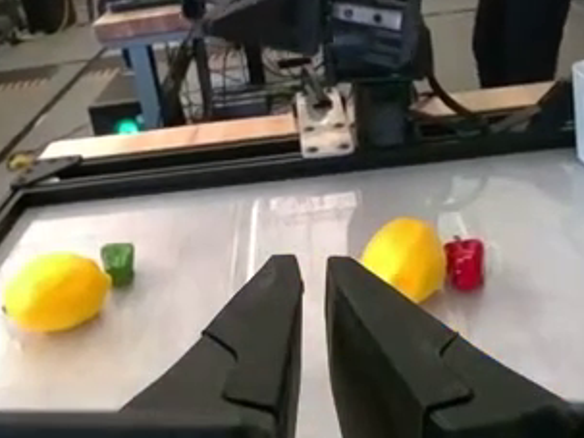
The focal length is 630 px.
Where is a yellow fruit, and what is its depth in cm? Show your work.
Location: (56, 290)
Edges: (4, 292), (106, 292)
Apparent size = 106 - 4 = 102 px
Real size: about 6.7 cm
Distance = focal length * real size / apparent size = 630 * 6.7 / 102 = 41.4 cm
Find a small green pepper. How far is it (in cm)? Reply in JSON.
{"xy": [116, 251], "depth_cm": 47.4}
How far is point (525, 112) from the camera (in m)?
0.58
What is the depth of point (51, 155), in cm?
74.1
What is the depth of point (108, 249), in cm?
47.6
